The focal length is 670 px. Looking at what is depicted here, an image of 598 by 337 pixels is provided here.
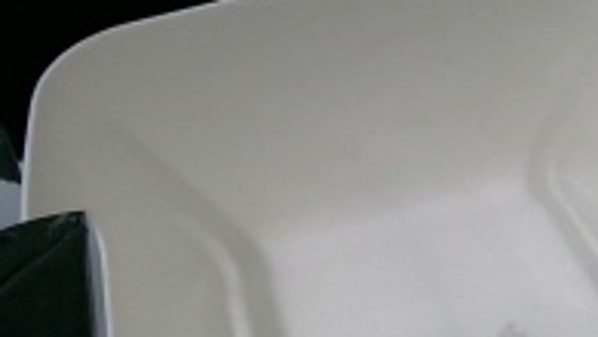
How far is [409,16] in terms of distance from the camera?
28.8 cm

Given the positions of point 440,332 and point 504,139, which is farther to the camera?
point 504,139

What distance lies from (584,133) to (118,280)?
245mm

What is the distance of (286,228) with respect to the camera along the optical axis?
0.354 metres

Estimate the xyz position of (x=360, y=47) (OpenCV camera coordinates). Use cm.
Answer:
(2.7, -5.3, 29.1)

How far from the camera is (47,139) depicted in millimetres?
228

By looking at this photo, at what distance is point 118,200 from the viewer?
273 millimetres

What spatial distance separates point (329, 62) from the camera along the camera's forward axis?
0.293 meters

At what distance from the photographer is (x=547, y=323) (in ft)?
1.012

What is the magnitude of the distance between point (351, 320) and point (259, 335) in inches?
1.78

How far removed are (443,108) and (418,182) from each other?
0.157 feet

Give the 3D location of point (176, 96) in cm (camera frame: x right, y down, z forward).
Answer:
(-5.0, -3.0, 27.9)

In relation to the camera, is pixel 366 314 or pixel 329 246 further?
pixel 329 246

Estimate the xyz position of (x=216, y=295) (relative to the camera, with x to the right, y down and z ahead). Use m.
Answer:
(-0.041, 0.064, 0.339)

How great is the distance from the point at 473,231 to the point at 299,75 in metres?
0.133

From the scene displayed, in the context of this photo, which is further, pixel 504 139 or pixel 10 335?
pixel 504 139

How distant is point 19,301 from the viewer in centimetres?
7.1

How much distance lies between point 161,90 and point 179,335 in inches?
4.50

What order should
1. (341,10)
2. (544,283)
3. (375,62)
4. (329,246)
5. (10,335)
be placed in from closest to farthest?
(10,335)
(341,10)
(375,62)
(544,283)
(329,246)

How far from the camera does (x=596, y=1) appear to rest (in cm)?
30.5

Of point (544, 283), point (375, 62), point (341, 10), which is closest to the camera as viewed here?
point (341, 10)

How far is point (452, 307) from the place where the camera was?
32.2 cm

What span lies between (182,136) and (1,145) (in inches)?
2.78
